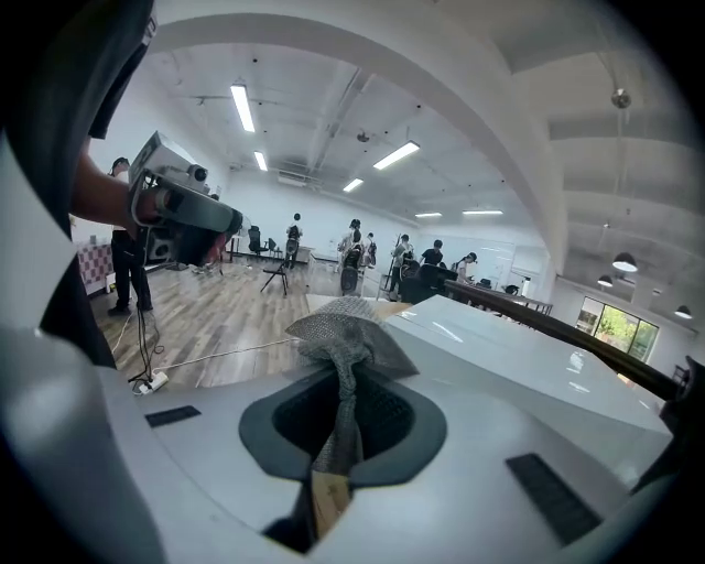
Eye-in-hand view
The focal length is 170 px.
### What's the camera depth reading for point (310, 186), in m? Reply in plain English.
Point (310, 186) lies at roughly 5.22 m from the camera.

### Is point (349, 202) farther from the camera than point (339, 128)? (yes/no)
Yes

### What's the z-distance of point (255, 260) from the camera, in m? Reply in plain English.
From the viewpoint of this photo, point (255, 260) is 5.17 m away.

### Which has more distance from the camera: point (357, 145) or point (480, 373)? Reply in plain English.
Of point (480, 373) and point (357, 145), the one farther from the camera is point (357, 145).

### Distance of point (492, 268) from the lens, in m? Reply in plain English.
Measured from the camera, point (492, 268) is 4.17 m away.

